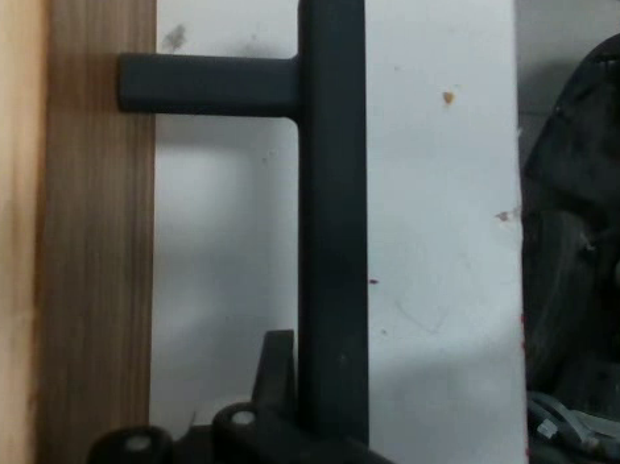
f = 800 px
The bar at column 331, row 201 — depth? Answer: around 17.1 cm
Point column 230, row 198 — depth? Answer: around 24.1 cm
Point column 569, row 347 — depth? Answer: around 62.8 cm
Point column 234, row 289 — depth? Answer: around 23.8 cm
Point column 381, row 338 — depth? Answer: around 23.8 cm
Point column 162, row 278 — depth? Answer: around 23.8 cm
